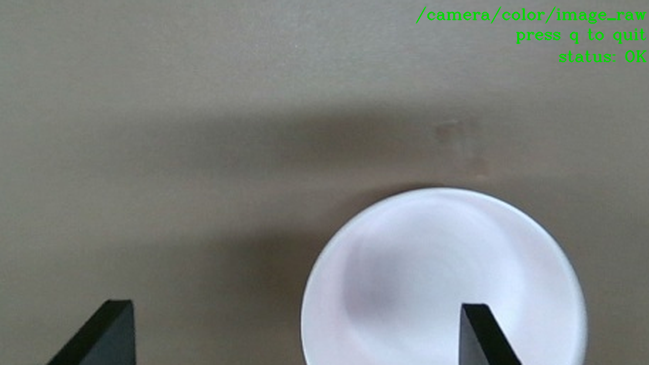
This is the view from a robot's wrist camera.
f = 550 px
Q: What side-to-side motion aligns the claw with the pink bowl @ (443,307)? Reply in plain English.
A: It's 2.5 inches to the right.
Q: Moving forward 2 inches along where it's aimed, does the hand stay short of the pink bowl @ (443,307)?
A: yep
